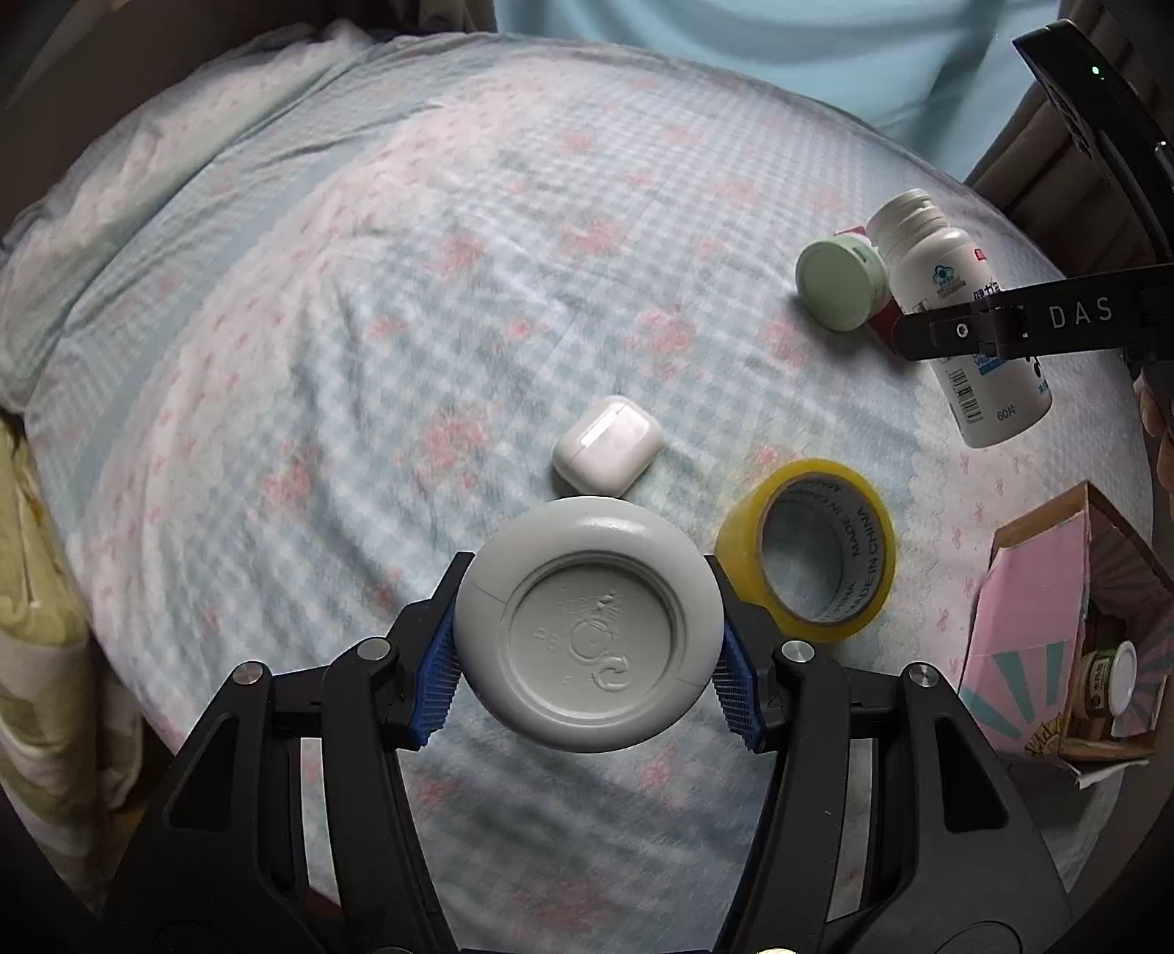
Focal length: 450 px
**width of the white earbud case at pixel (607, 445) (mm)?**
About 56 mm

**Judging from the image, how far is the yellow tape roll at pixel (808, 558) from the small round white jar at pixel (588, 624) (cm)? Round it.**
About 20 cm

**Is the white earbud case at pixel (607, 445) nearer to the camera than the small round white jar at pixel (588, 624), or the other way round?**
The small round white jar

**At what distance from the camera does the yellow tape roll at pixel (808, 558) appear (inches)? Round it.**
About 9 in

